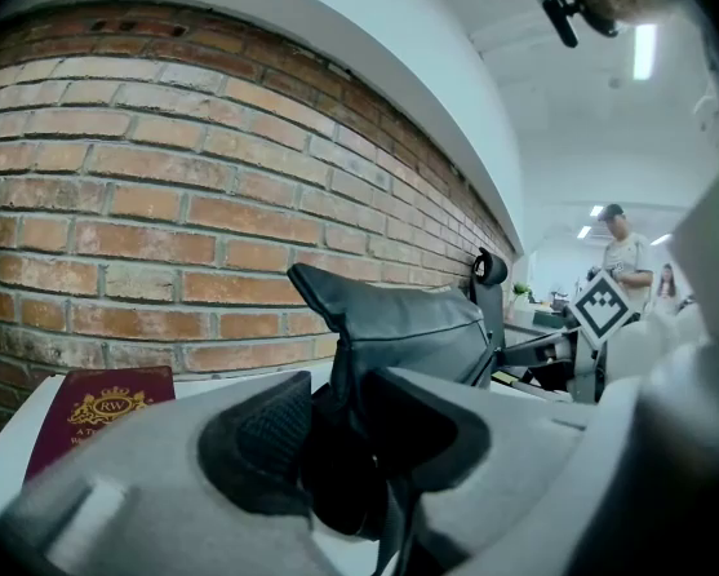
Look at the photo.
For pixel 374,141 and pixel 191,339, which is farther from the camera?
pixel 374,141
Length of the straight line joining pixel 377,205 and pixel 319,340 in inches? Leave out the unit.
14
At which pixel can you see the bag, and how far away, in inches?
409,326, 6 inches
